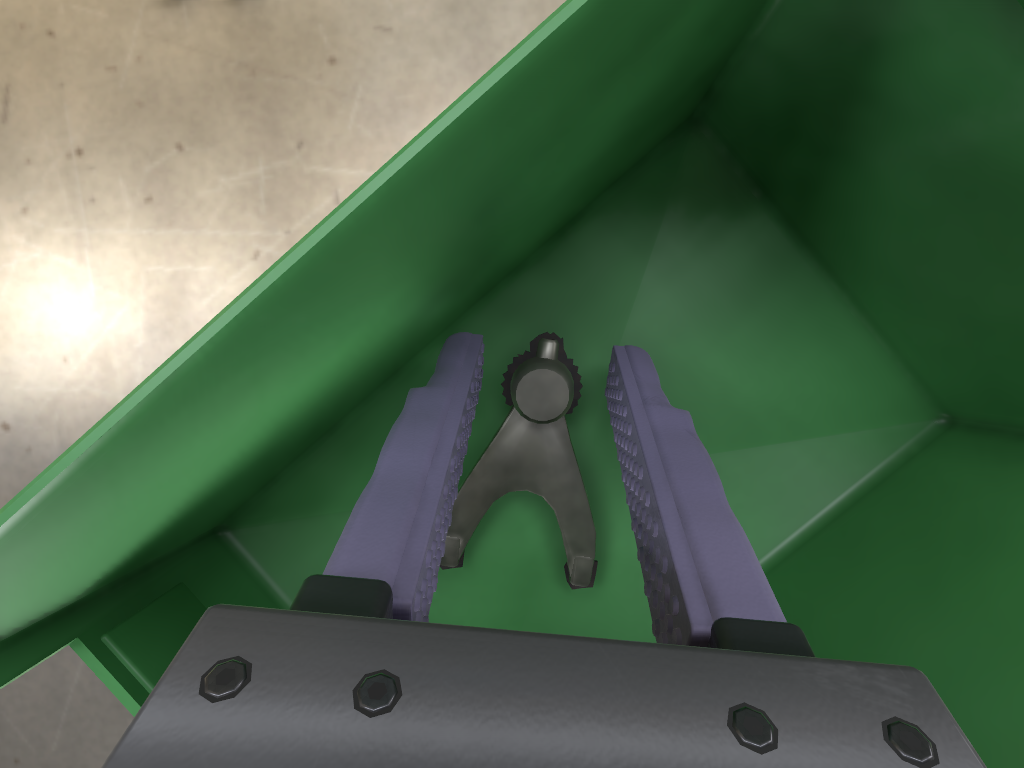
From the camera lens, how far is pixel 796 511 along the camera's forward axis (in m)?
0.191

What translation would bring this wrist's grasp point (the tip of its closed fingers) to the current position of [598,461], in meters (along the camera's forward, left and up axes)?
(0.024, -0.020, -0.034)

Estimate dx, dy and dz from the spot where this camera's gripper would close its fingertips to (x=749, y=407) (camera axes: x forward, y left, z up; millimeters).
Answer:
(22, -73, -14)

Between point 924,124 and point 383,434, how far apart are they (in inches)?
6.77

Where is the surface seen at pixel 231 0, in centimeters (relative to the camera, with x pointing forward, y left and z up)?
(18.9, 9.8, 13.4)

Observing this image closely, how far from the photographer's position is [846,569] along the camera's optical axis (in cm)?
16.6

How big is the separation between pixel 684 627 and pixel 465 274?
3.80 inches

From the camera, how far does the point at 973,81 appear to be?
0.338 ft

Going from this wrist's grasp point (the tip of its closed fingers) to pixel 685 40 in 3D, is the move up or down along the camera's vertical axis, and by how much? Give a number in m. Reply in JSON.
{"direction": "up", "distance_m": 0.061}

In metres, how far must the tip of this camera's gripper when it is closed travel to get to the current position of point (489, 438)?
0.040

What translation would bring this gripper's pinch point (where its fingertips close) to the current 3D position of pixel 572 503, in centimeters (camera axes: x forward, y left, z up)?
(1.4, -1.0, -4.6)

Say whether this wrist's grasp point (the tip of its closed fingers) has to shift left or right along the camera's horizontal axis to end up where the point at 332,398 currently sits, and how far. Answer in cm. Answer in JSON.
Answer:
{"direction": "left", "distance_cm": 6.1}

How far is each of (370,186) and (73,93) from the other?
201mm

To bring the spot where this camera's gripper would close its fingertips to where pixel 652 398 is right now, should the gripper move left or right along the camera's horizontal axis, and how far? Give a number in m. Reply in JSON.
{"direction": "right", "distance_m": 0.024}

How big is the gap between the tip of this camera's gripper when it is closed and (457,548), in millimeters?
72

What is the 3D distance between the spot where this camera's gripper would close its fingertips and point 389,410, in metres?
0.061

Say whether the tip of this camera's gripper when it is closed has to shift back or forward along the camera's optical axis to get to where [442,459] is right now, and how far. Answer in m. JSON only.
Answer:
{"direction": "back", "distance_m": 0.062}

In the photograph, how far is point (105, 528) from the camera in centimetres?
10.3

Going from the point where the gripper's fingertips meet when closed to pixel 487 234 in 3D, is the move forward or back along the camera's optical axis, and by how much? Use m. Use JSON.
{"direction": "back", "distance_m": 0.045}

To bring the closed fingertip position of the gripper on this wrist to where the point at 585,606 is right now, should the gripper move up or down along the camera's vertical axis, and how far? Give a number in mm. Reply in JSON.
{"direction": "down", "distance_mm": 87}
